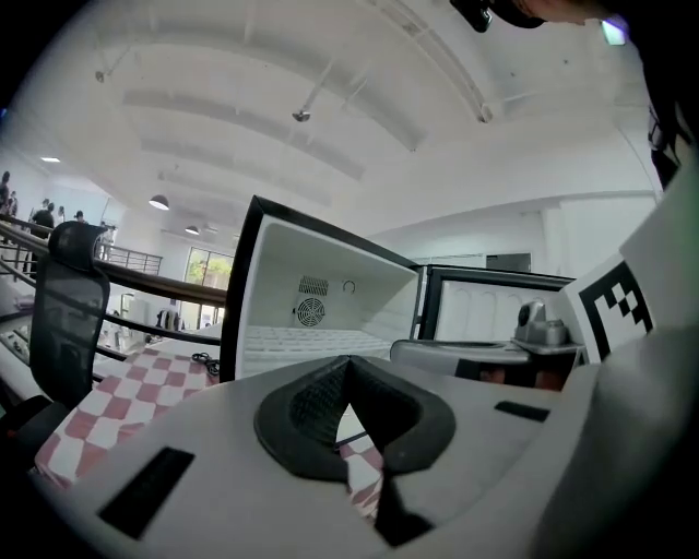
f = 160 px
How far from the camera would you say the spot at 316,245 is? Tell me briefly.
Maybe 27 cm.
Of the spot at 435,283 and the spot at 270,215, which sits deeper in the scene? Tell me briefly.
The farther one is the spot at 435,283.
How far does the spot at 435,283 sit from the spot at 461,309? Tell me briefly.
Roughly 8 cm in a straight line.
So how far away from us is the spot at 352,424 in this picture? Tell me briefly.
Its depth is about 33 cm.
How far is the spot at 464,310 from me, looking through this camera? Tell me briefly.
The spot at 464,310 sits about 32 cm away.
quick q: the spot at 461,309 under 79 cm from the cam?
yes
Find the depth of the spot at 341,288. Tell me briefly.
Estimated at 51 cm.
